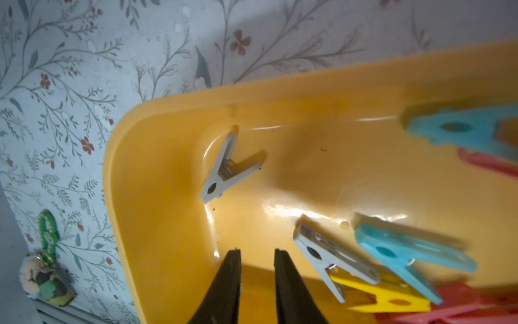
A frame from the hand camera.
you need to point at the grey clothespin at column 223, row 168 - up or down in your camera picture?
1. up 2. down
1
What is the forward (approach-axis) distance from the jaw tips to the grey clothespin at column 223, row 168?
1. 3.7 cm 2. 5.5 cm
2
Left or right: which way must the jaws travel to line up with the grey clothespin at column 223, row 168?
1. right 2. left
2
